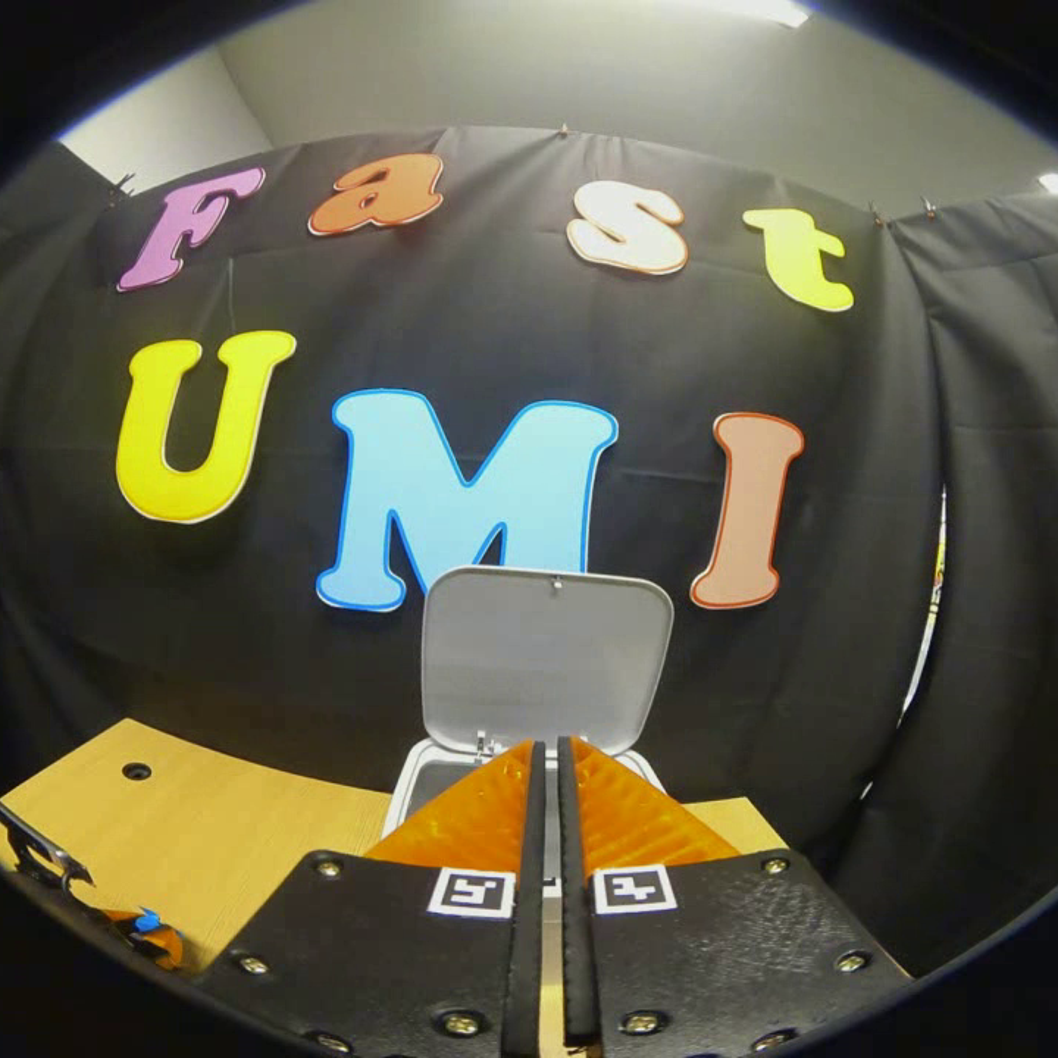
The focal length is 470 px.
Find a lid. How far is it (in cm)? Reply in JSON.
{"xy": [540, 641], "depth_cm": 35.0}
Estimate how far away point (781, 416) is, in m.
0.576
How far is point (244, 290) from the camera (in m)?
0.477
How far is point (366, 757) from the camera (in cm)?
57.7
